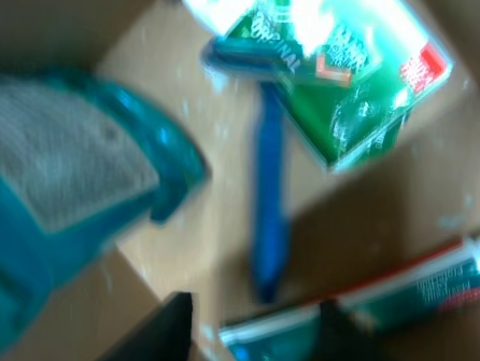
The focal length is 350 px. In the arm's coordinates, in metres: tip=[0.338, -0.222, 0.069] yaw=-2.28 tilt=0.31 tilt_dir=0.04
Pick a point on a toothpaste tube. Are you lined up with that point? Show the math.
Toothpaste tube: pixel (461, 274)
Where the gripper would land: (282, 228)
Error right in the image ~ 0.078 m
Error up in the image ~ -0.015 m
Image right, in the arm's axes = (cos(yaw), sin(yaw)) = (cos(-2.28), sin(-2.28)) = (-0.651, -0.759)
Image up, in the arm's axes = (-sin(yaw), cos(yaw)) = (0.759, -0.651)
Move = error right * image right + error up * image up = 0.078 * (-0.651, -0.759) + (-0.015) * (0.759, -0.651) = (-0.062, -0.049) m
Target = tip + move = (0.338, -0.222) + (-0.062, -0.049) = (0.276, -0.271) m
Length of the move = sqrt((-0.062)**2 + (-0.049)**2) = 0.079 m
Lined up (within 0.02 m)? 0.079 >= 0.02, so no
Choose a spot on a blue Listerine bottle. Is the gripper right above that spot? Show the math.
Blue Listerine bottle: pixel (50, 157)
Where the gripper would land: (282, 228)
Error right in the image ~ -0.052 m
Error up in the image ~ 0.041 m
Image right, in the arm's axes = (cos(yaw), sin(yaw)) = (cos(-2.28), sin(-2.28)) = (-0.651, -0.759)
Image up, in the arm's axes = (-sin(yaw), cos(yaw)) = (0.759, -0.651)
Move = error right * image right + error up * image up = -0.052 * (-0.651, -0.759) + 0.041 * (0.759, -0.651) = (0.065, 0.013) m
Target = tip + move = (0.338, -0.222) + (0.065, 0.013) = (0.403, -0.209) m
Length of the move = sqrt(0.065**2 + 0.013**2) = 0.066 m
Lined up (within 0.02 m)? 0.066 >= 0.02, so no
